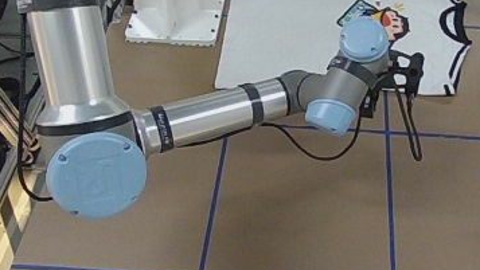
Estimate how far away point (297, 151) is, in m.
1.197
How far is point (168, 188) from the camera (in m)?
1.145
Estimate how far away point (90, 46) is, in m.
0.606
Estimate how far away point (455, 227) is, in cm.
108.7
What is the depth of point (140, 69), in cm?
135.7
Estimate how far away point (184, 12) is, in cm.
143.1
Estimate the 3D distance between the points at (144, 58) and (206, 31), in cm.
18.8
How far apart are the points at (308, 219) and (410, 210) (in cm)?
23.2
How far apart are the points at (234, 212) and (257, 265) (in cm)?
13.5
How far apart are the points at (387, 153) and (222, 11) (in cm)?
66.2
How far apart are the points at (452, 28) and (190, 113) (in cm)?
93.6
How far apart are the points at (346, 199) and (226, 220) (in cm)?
27.2
